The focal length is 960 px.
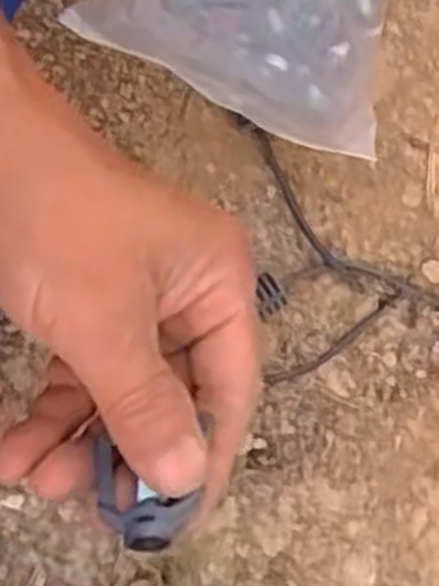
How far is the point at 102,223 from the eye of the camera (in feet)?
0.908

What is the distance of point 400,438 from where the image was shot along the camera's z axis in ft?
2.267

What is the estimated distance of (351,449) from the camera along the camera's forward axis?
694mm

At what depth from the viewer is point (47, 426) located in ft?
1.015

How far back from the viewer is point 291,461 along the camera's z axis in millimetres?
696

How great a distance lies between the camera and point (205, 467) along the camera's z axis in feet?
0.953

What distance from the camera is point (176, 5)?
1.931 feet

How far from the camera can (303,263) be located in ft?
2.281

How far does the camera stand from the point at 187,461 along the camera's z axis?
289 millimetres

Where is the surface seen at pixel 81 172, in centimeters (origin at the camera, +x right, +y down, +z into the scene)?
(-3.9, -3.5, 27.8)

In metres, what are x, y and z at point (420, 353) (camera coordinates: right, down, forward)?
(0.145, 0.043, 0.693)

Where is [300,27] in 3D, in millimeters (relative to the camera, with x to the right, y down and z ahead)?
(57, -186, 658)

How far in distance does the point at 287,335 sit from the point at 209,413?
15.78 inches

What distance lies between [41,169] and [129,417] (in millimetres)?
74
